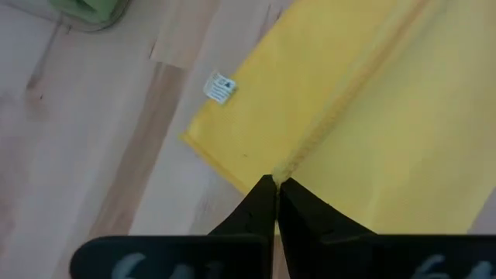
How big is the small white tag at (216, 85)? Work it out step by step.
Physical size ≈ 2.3 cm
Opposite edges: (207, 80), (230, 94)
Size in the image = sqrt((230 - 207)^2 + (94 - 80)^2) = 27 px
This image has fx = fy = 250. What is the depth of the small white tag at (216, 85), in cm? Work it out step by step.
Distance = focal length * physical size / size in the image = 250 * 2.3 / 27 = 21.3 cm
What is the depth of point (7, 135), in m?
0.204
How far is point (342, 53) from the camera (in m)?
0.200
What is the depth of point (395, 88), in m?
0.187
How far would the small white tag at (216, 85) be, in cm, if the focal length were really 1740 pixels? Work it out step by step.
Distance = focal length * physical size / size in the image = 1740 * 2.3 / 27 = 148.2 cm
